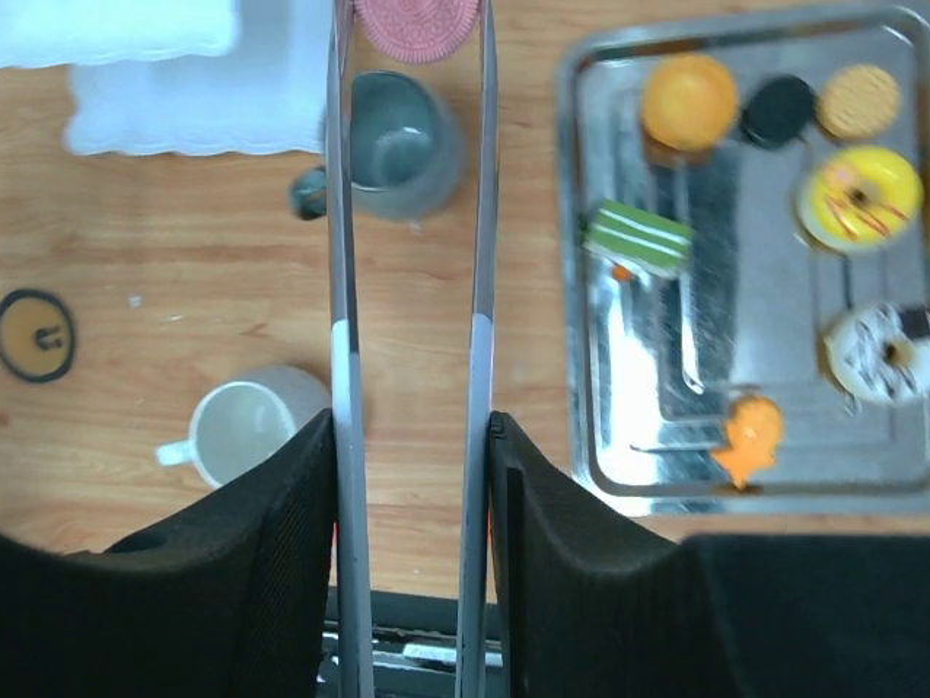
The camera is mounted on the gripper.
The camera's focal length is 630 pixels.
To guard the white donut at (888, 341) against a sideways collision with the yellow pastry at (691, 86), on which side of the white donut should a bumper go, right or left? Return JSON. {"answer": "left"}
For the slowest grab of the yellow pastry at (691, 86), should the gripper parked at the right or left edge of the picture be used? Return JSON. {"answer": "left"}
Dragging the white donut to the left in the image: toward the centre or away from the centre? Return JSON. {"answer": "toward the centre"}
